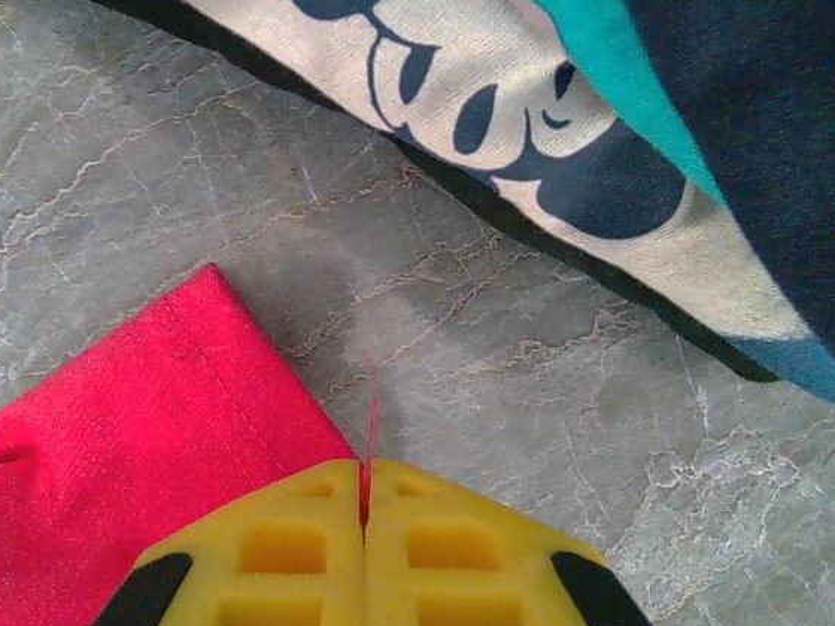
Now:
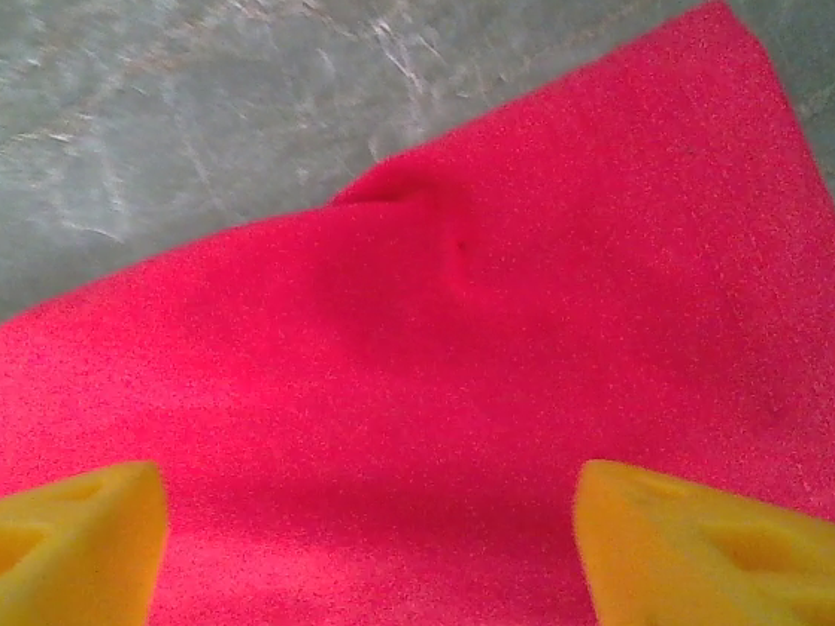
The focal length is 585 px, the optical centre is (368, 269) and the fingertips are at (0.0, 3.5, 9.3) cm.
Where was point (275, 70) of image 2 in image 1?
out of view
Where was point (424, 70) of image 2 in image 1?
out of view
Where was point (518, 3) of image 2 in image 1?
[71, 292]
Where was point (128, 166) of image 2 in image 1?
out of view
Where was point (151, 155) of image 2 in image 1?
out of view
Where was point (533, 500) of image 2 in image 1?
out of view
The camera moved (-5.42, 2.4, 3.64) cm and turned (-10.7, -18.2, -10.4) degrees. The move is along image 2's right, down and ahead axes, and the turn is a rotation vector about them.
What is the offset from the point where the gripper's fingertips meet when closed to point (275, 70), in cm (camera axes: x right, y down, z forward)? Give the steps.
Same point in image 1: out of view, so can't triangulate
Depth ≈ 13.3 cm
Right of the camera = (x − centre x) × depth / focal length = (275 − 368) × 13.3 / 585 = -2.1 cm
Down from the camera = (y − centre y) × depth / focal length = (70 − 269) × 13.3 / 585 = -4.5 cm
Offset = (right, down, depth) − fingertips = (-2.1, -4.5, 13.3) − (0.0, 3.5, 9.3) = (-2.1, -8.0, 4.0) cm
Between the fingers? no
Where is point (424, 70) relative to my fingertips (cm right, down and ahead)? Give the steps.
Same point in image 1: out of view, so can't triangulate
Depth ≈ 12.7 cm
Right of the camera = (x − centre x) × depth / focal length = (424 − 368) × 12.7 / 585 = 1.2 cm
Down from the camera = (y − centre y) × depth / focal length = (70 − 269) × 12.7 / 585 = -4.3 cm
Offset = (right, down, depth) − fingertips = (1.2, -4.3, 12.7) − (0.0, 3.5, 9.3) = (1.2, -7.8, 3.4) cm
Between the fingers? no
